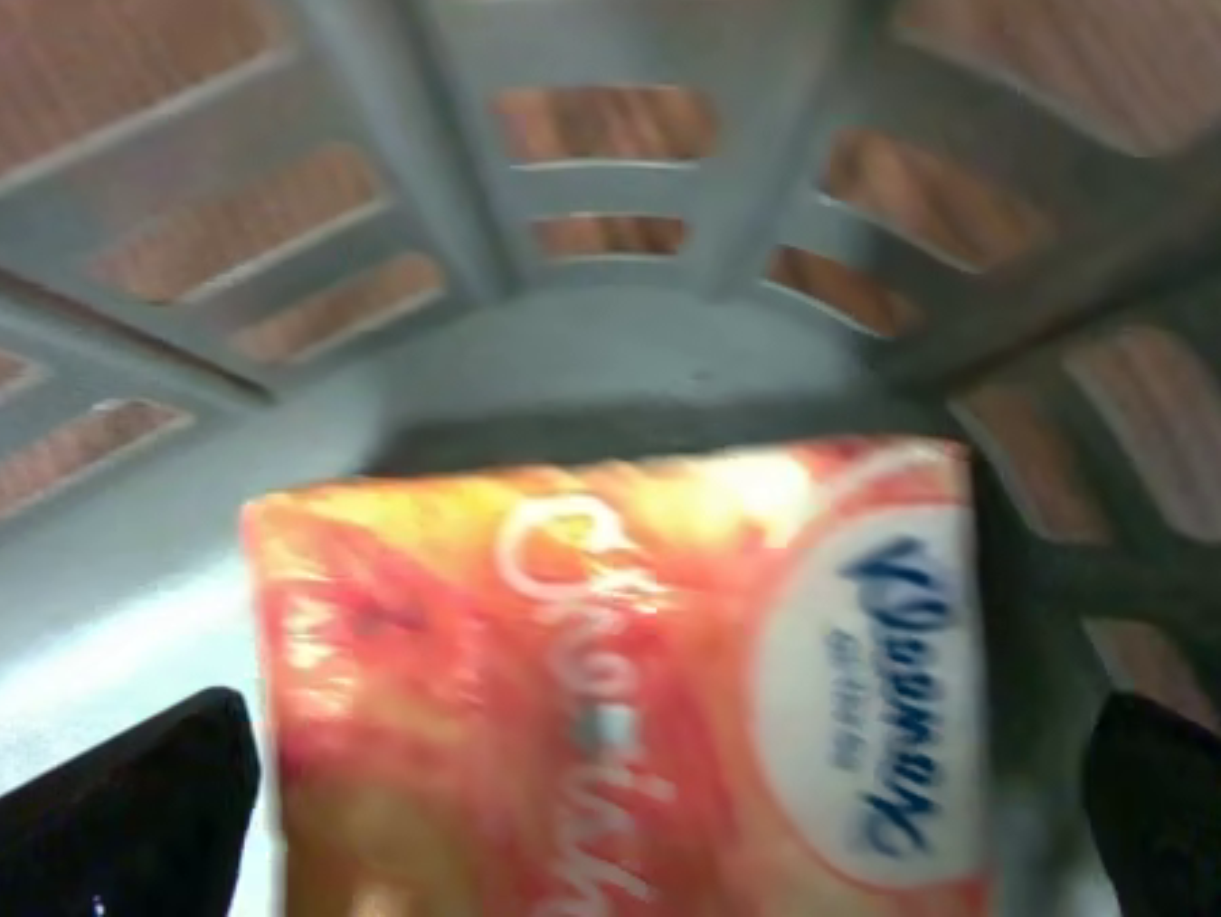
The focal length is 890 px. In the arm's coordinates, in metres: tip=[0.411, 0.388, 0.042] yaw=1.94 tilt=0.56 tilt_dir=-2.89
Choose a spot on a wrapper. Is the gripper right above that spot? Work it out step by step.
Wrapper: pixel (622, 663)
Going straight down, the gripper lands at: (655, 741)
Gap right in the picture ≈ -0.004 m
Gap up in the picture ≈ 0.010 m
Picture right, in the arm's axes = (cos(yaw), sin(yaw)) = (cos(1.94), sin(1.94)) = (-0.361, 0.933)
Picture up, in the arm's axes = (-sin(yaw), cos(yaw)) = (-0.933, -0.361)
Move = gap right × picture right + gap up × picture up = -0.004 × (-0.361, 0.933) + 0.010 × (-0.933, -0.361) = (-0.008, -0.007) m
Goal = tip + move = (0.411, 0.388) + (-0.008, -0.007) = (0.403, 0.381) m
Distance to move = √((-0.008)² + (-0.007)²) = 0.011 m
Lined up (within 0.02 m)? 0.011 < 0.02, so yes
